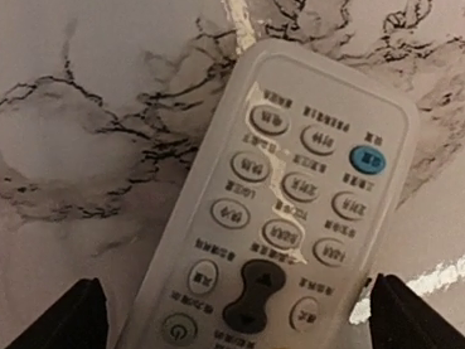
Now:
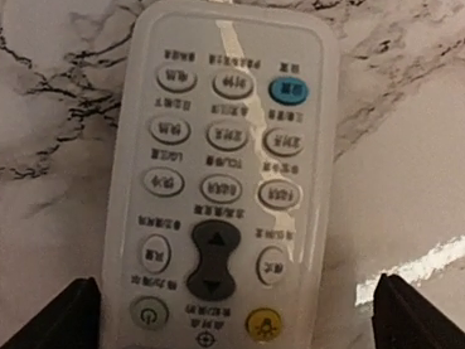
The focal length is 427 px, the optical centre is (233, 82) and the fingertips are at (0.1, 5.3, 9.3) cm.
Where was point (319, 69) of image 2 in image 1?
[400, 145]
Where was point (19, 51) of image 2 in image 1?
[88, 87]
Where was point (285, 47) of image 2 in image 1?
[373, 117]
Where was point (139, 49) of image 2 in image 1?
[238, 86]
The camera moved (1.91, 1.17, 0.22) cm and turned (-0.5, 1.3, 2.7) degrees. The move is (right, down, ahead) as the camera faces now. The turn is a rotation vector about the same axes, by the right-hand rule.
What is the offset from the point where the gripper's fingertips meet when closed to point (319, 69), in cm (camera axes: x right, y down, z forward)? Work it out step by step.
In image 1: (400, 145)
Lens distortion: too large to triangulate
Depth by eye ≈ 10.0 cm
Right of the camera = (x - centre x) · depth / focal length = (319 - 233) · 10.0 / 427 = 2.0 cm
Down from the camera = (y - centre y) · depth / focal length = (69 - 82) · 10.0 / 427 = -0.3 cm
From the fingertips = (right, down, depth) - fingertips = (2.0, -0.3, 10.0) - (0.1, 5.3, 9.3) = (1.9, -5.6, 0.7) cm
Between the fingers? no
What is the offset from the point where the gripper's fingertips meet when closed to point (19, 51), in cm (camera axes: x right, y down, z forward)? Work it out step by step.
In image 1: (88, 87)
Lens distortion: too large to triangulate
Depth by eye ≈ 11.6 cm
Right of the camera ≈ -6.4 cm
Down from the camera ≈ -0.9 cm
From the fingertips = (right, down, depth) - fingertips = (-6.4, -0.9, 11.6) - (0.1, 5.3, 9.3) = (-6.5, -6.2, 2.3) cm
Between the fingers? no
